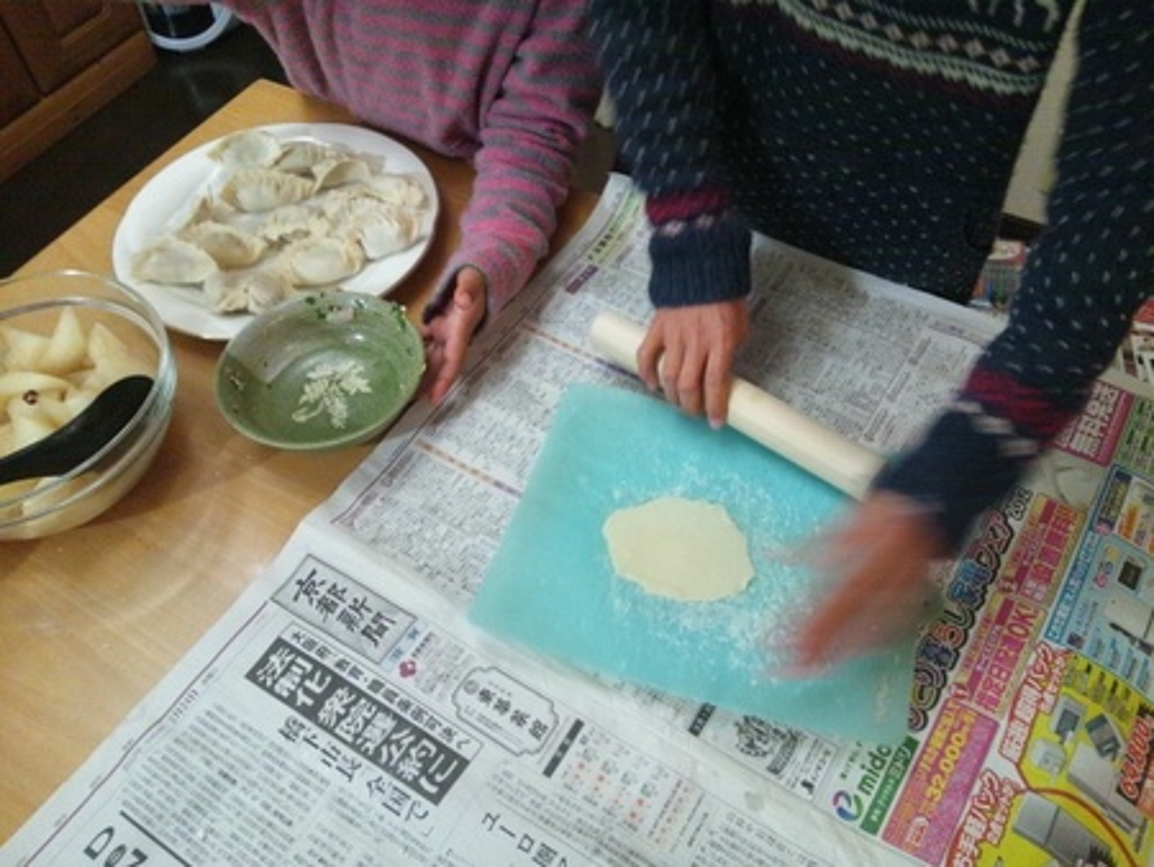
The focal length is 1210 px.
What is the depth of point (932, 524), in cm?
73.6
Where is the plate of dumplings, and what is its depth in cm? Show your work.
Pixel: (275, 224)
Edges: (114, 262), (434, 183)
Size in the image = √((434 − 114)² + (262 − 183)²) = 330 px
Real size ≈ 27.6 cm
Distance = focal length × real size / size in the image = 1210 × 27.6 / 330 = 101.2 cm
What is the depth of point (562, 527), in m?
0.850
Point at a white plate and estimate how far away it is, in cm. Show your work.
Pixel: (196, 178)
Edges: (114, 262), (432, 178)
Size in the image = √((432 − 114)² + (262 − 178)²) = 329 px
Real size ≈ 27.8 cm
Distance = focal length × real size / size in the image = 1210 × 27.8 / 329 = 102.2 cm
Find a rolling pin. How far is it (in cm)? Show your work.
Pixel: (760, 416)
Edges: (593, 324), (870, 478)
Size in the image = √((870 − 593)² + (478 − 324)²) = 317 px
Real size ≈ 22.3 cm
Distance = focal length × real size / size in the image = 1210 × 22.3 / 317 = 85.1 cm
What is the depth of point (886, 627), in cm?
78.6
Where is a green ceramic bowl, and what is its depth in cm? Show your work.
Pixel: (321, 373)
Edges: (216, 398), (421, 345)
Size in the image = √((421 − 216)² + (398 − 345)²) = 212 px
Real size ≈ 16.4 cm
Distance = focal length × real size / size in the image = 1210 × 16.4 / 212 = 93.6 cm
